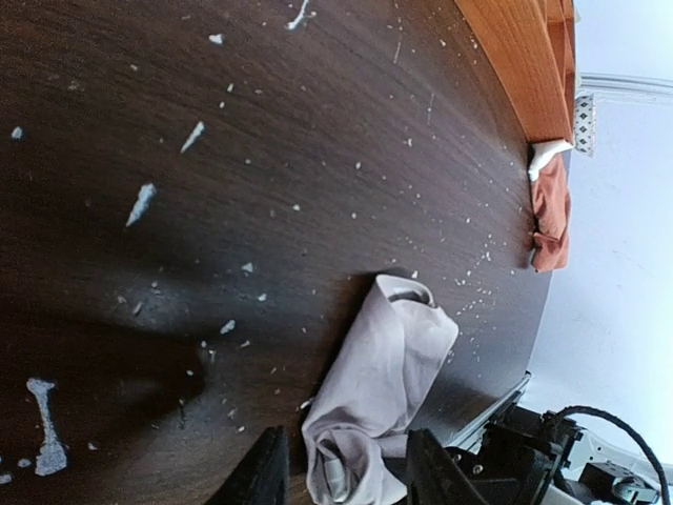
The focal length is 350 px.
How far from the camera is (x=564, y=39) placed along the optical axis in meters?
0.234

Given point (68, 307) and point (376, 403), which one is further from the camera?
point (376, 403)

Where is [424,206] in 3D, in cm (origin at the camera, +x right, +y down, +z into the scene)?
(4.1, -3.0, 18.2)

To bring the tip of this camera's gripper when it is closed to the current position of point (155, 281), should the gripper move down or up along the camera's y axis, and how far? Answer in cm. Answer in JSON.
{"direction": "up", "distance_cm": 4.7}

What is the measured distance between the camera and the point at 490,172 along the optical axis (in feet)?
0.823

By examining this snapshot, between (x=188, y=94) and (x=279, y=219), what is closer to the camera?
(x=188, y=94)

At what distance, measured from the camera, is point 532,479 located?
15.6 centimetres

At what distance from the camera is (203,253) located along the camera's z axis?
0.095 m

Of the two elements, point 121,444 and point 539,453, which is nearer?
point 121,444

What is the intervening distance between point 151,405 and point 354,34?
0.149 m

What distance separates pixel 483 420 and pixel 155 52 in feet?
1.655

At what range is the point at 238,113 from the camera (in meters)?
0.093

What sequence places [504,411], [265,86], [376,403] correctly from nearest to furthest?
1. [265,86]
2. [376,403]
3. [504,411]

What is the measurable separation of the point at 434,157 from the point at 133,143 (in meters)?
0.150

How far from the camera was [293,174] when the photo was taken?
0.372ft

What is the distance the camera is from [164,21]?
68 mm

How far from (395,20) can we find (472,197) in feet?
0.437

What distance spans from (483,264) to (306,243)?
0.642 feet

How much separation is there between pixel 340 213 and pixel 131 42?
9.3 centimetres

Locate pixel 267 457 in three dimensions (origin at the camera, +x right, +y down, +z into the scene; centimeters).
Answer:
(-1.9, 4.7, 7.5)

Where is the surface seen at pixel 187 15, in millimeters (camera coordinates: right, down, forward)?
(-43, -66, 72)

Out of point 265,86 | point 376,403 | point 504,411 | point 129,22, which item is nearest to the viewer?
point 129,22

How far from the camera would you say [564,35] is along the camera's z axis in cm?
23.6

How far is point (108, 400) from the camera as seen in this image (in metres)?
0.078

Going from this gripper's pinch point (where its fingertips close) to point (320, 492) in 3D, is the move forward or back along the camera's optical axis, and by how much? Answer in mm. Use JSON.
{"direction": "forward", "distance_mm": 41}

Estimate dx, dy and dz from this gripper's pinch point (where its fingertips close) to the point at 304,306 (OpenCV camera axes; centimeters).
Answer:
(-1.7, -3.6, 3.7)

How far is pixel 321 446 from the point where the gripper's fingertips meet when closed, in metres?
0.054
